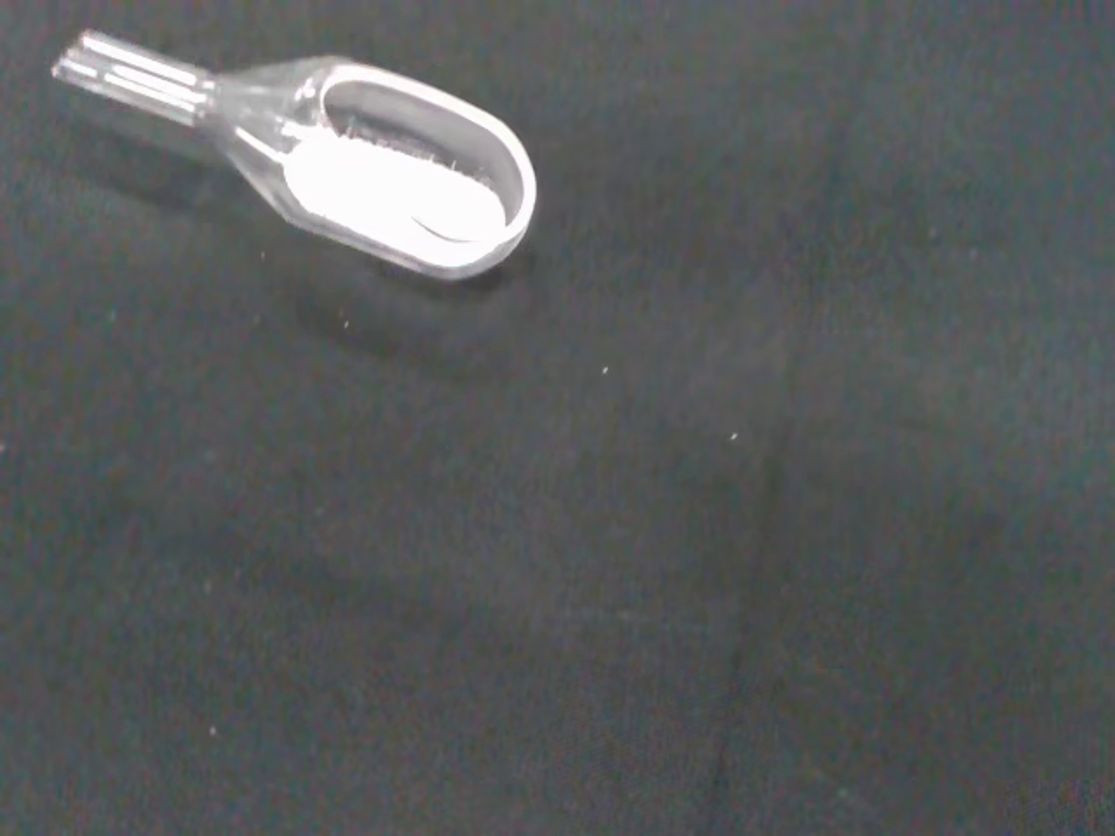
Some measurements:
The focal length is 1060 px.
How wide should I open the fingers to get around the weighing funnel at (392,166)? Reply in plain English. Just about 0.032 m.
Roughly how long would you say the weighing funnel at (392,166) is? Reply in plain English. around 0.109 m
